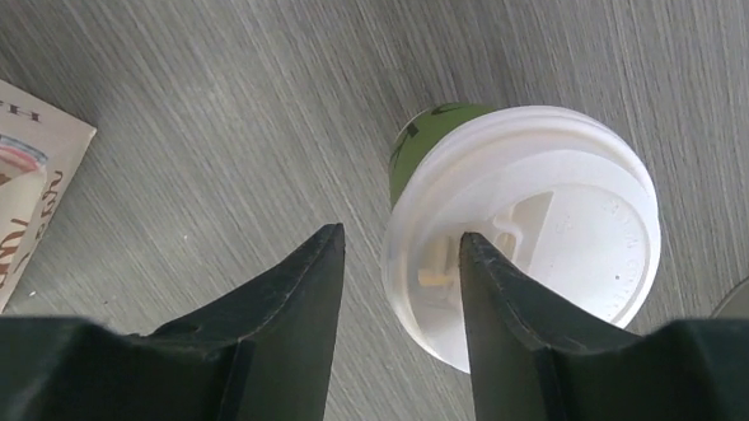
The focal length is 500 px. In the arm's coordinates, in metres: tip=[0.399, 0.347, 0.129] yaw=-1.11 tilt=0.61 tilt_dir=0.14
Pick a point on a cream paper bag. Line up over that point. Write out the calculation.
Cream paper bag: pixel (43, 143)
Going straight down, the gripper lands at: (399, 241)
Error right in the image ~ -0.132 m
Error up in the image ~ 0.015 m
Image right, in the arm's axes = (cos(yaw), sin(yaw)) = (cos(-1.11), sin(-1.11)) = (0.445, -0.896)
Image up, in the arm's axes = (-sin(yaw), cos(yaw)) = (0.896, 0.445)
Move = error right * image right + error up * image up = -0.132 * (0.445, -0.896) + 0.015 * (0.896, 0.445) = (-0.045, 0.125) m
Target = tip + move = (0.399, 0.347) + (-0.045, 0.125) = (0.354, 0.472) m
Distance to move = sqrt((-0.045)**2 + 0.125**2) = 0.133 m
Lined up before moving (within 0.02 m)? 0.133 >= 0.02, so no
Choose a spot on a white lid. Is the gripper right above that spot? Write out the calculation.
White lid: pixel (538, 178)
Going straight down, the gripper lands at: (399, 241)
Error right in the image ~ 0.035 m
Error up in the image ~ 0.023 m
Image right, in the arm's axes = (cos(yaw), sin(yaw)) = (cos(-1.11), sin(-1.11)) = (0.445, -0.896)
Image up, in the arm's axes = (-sin(yaw), cos(yaw)) = (0.896, 0.445)
Move = error right * image right + error up * image up = 0.035 * (0.445, -0.896) + 0.023 * (0.896, 0.445) = (0.036, -0.021) m
Target = tip + move = (0.399, 0.347) + (0.036, -0.021) = (0.435, 0.326) m
Distance to move = sqrt(0.036**2 + (-0.021)**2) = 0.042 m
Lined up (within 0.02 m)? 0.042 >= 0.02, so no
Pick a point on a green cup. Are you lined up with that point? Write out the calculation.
Green cup: pixel (420, 136)
Going straight down, the gripper lands at: (399, 241)
Error right in the image ~ 0.024 m
Error up in the image ~ 0.015 m
Image right, in the arm's axes = (cos(yaw), sin(yaw)) = (cos(-1.11), sin(-1.11)) = (0.445, -0.896)
Image up, in the arm's axes = (-sin(yaw), cos(yaw)) = (0.896, 0.445)
Move = error right * image right + error up * image up = 0.024 * (0.445, -0.896) + 0.015 * (0.896, 0.445) = (0.024, -0.015) m
Target = tip + move = (0.399, 0.347) + (0.024, -0.015) = (0.423, 0.332) m
Distance to move = sqrt(0.024**2 + (-0.015)**2) = 0.028 m
Lined up (within 0.02 m)? 0.028 >= 0.02, so no
